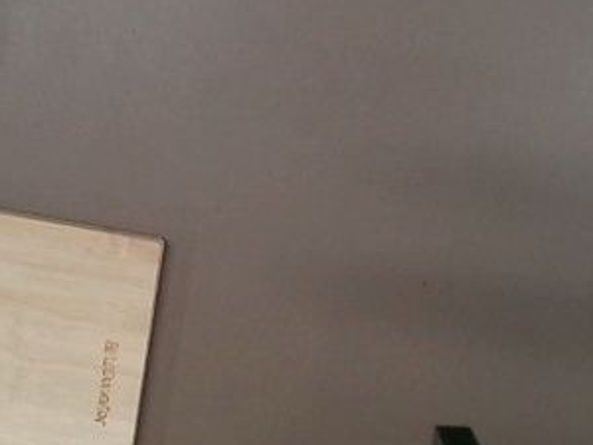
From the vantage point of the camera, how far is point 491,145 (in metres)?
0.576

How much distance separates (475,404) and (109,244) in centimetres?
31.0

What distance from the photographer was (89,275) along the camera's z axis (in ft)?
1.896

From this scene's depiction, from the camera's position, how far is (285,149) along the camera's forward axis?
57.4 cm

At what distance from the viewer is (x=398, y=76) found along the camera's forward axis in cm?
56.5

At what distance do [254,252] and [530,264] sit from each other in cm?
21.0

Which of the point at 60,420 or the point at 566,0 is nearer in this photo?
the point at 566,0

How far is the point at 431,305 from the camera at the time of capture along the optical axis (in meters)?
0.599

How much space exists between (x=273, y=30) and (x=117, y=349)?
10.61 inches

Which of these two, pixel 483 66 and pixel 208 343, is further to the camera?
pixel 208 343

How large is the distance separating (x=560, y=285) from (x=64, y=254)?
378 millimetres

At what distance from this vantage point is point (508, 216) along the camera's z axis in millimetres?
586

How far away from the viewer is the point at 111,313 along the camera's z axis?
1.916 feet

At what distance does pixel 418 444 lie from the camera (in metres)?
0.621

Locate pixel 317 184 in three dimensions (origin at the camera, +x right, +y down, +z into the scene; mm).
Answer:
(15, -29, 580)

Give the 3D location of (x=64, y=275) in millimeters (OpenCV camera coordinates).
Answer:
(-177, 40, 578)

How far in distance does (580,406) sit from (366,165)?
0.834ft

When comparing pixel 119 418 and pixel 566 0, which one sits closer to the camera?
pixel 566 0

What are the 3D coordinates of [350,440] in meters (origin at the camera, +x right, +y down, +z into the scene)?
(0.042, 0.172, 0.620)

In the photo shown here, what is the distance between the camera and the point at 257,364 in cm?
60.7

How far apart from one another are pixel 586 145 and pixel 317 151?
0.199 metres
